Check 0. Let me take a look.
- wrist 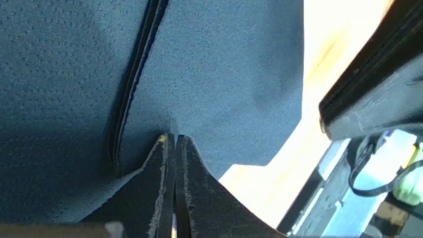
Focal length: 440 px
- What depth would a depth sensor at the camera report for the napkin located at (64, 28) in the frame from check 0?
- 3.8 in or so.
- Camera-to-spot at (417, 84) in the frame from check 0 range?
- Approximately 6.1 in.
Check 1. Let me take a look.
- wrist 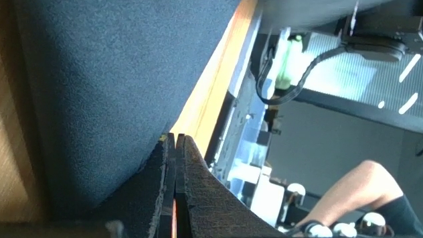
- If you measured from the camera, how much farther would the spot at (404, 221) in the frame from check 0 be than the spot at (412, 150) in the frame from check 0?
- Roughly 142.9 in.
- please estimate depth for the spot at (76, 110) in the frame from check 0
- Close to 4.3 in.
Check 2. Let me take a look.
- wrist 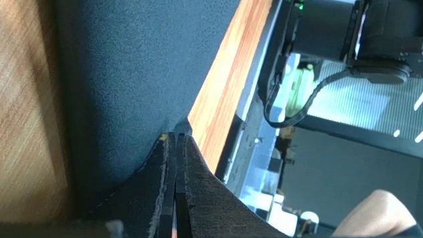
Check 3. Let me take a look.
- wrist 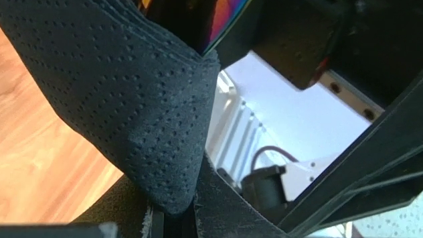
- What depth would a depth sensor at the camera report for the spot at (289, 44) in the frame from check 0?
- About 7.9 in from the camera.
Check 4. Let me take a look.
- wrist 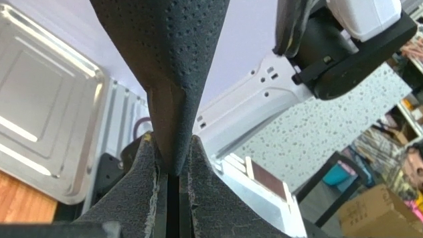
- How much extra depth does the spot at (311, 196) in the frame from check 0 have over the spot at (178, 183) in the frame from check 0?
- By about 11.5 in.
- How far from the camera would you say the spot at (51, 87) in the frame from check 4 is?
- Estimated at 28.1 in.
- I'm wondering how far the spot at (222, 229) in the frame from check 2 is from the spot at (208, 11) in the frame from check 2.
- My estimate is 4.3 in.
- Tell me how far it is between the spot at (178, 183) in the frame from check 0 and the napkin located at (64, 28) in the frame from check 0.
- Straight line: 1.7 in.
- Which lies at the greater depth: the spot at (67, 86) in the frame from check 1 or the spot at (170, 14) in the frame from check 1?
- The spot at (170, 14) in the frame from check 1 is further.
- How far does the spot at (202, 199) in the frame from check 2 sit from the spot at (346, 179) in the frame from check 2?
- Around 177.1 in, point to point.
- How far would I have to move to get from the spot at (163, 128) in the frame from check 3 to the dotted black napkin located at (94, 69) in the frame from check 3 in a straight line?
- They're about 0.7 in apart.
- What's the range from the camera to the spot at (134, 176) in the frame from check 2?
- Looks like 4.1 in.
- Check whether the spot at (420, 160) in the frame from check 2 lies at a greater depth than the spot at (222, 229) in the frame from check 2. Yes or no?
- Yes.
